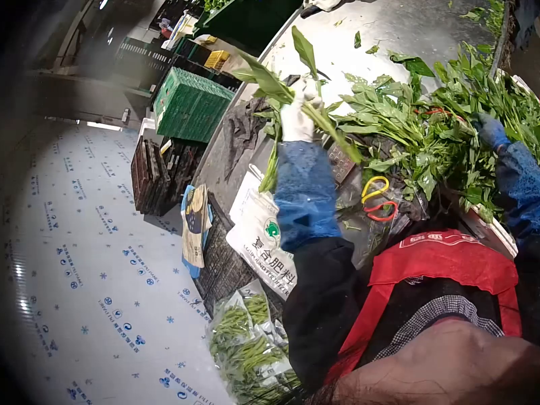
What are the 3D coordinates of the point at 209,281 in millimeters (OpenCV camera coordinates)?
(-383, 491, 1200)

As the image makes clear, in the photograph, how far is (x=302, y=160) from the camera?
0.386 metres

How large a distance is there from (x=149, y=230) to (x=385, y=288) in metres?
1.879

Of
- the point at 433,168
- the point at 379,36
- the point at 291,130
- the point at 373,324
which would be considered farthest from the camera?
the point at 379,36

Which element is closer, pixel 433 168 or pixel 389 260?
pixel 389 260

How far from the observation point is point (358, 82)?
25.69 inches

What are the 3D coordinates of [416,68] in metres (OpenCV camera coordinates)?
(0.520, -0.494, 0.495)

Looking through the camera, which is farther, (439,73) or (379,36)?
(379,36)

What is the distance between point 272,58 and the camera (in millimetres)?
972

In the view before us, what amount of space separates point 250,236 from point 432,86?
100.0 cm

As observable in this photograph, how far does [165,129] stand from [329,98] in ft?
3.733

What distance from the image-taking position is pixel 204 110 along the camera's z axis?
1357 millimetres

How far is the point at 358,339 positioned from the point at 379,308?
47mm

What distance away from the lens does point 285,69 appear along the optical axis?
2.950 ft

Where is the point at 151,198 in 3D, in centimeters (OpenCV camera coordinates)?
(-101.6, -3.4, 157.5)

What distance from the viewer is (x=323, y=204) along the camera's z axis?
1.290 feet

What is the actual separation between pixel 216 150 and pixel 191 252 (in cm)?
71.0

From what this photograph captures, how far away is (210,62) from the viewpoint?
2.975 meters

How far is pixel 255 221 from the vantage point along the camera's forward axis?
0.993m

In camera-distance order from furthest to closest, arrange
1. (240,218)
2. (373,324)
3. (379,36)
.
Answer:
1. (240,218)
2. (379,36)
3. (373,324)

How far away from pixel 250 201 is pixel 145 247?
43.09 inches

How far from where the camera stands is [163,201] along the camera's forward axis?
5.642ft
